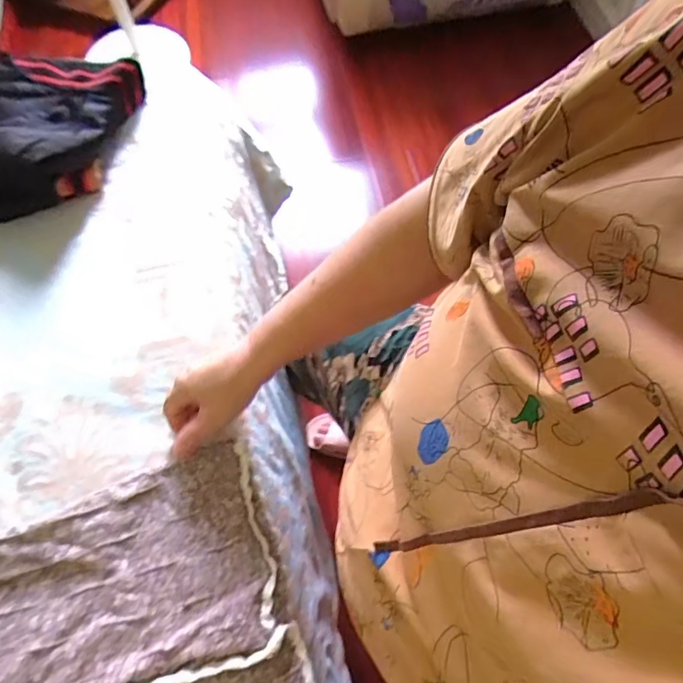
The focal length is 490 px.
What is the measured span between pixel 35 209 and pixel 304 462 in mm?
483

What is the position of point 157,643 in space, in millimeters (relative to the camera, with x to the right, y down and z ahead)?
(-165, 273, 432)

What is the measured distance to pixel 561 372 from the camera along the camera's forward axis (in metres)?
0.204

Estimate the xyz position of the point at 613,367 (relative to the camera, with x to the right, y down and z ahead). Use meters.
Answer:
(0.106, 0.010, 0.184)

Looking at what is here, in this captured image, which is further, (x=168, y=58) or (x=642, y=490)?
(x=168, y=58)

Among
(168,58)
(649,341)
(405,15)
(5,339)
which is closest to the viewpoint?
(649,341)

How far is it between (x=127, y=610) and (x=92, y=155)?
554 mm

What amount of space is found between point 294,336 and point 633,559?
333mm

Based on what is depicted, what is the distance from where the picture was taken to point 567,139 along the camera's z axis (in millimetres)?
217

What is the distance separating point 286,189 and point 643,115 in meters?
0.944

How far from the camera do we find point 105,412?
0.543 meters

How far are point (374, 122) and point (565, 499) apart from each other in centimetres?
173.1

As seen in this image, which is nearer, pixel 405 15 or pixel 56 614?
pixel 56 614

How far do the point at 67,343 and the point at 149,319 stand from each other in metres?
0.096

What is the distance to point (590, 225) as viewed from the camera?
0.653 feet

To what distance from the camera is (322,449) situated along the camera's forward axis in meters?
1.104

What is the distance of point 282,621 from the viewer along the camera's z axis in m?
0.469

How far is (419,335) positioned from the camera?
1.012ft

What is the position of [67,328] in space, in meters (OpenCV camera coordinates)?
(-0.322, -0.013, 0.594)

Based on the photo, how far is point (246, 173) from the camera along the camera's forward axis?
0.894 meters

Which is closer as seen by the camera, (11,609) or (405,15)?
(11,609)

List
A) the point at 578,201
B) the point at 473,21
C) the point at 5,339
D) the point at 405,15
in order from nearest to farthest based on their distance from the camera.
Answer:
the point at 578,201 → the point at 5,339 → the point at 405,15 → the point at 473,21

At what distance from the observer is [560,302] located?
0.205m
